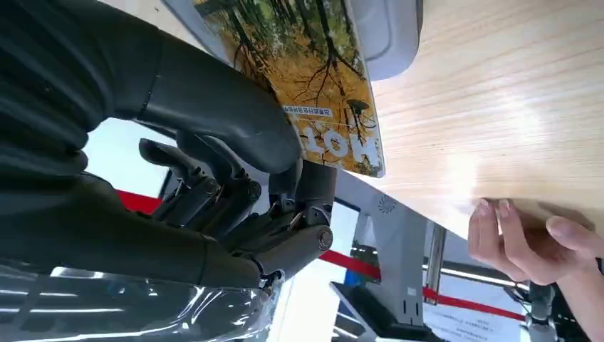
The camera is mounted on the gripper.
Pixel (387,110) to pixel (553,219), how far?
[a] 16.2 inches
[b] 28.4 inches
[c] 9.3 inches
c
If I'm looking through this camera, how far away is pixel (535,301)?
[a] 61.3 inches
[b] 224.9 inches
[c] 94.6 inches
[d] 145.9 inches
a
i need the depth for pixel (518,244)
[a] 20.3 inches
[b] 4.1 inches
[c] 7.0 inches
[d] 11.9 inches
d
